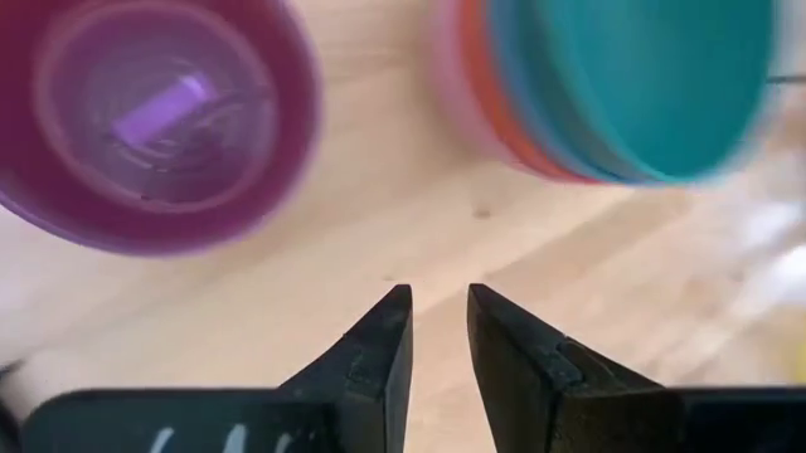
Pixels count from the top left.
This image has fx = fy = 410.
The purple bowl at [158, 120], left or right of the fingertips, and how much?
Left 117 millimetres
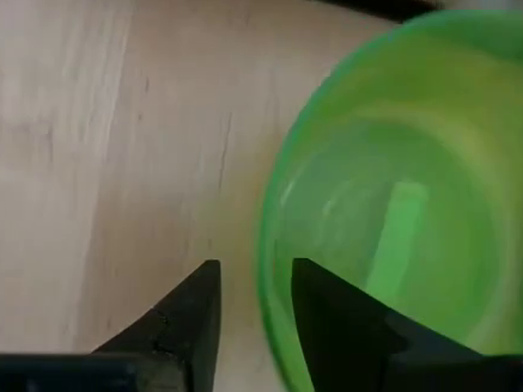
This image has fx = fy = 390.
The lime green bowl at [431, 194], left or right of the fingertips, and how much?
Right 63 millimetres
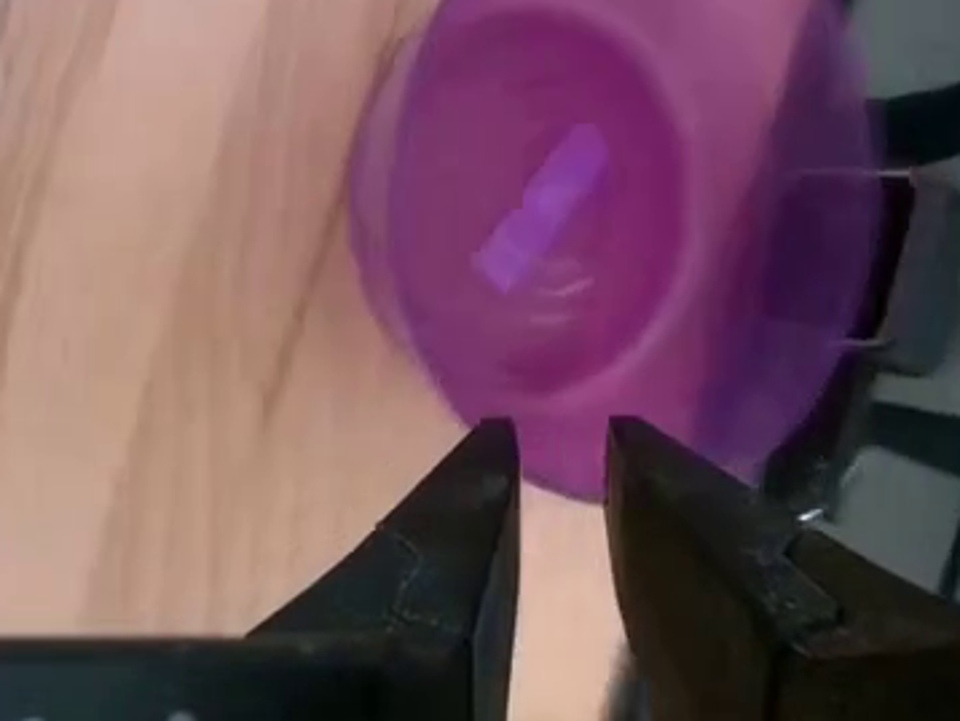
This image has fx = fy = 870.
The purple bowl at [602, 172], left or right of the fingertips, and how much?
Right 17 millimetres
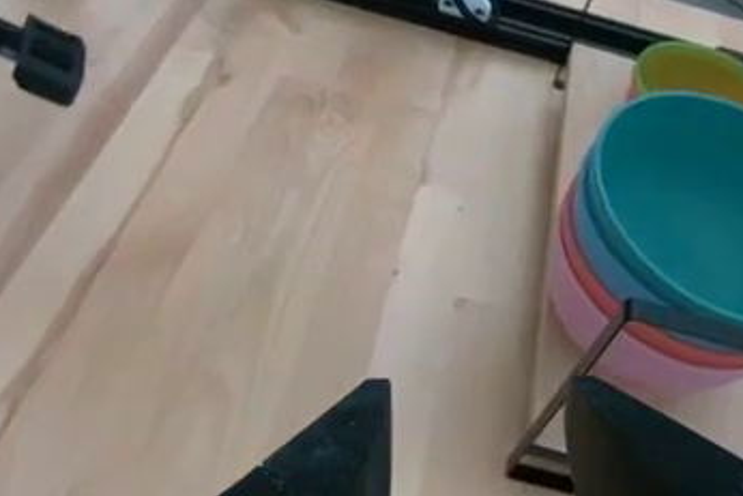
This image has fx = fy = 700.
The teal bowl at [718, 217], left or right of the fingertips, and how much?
Right 175 millimetres
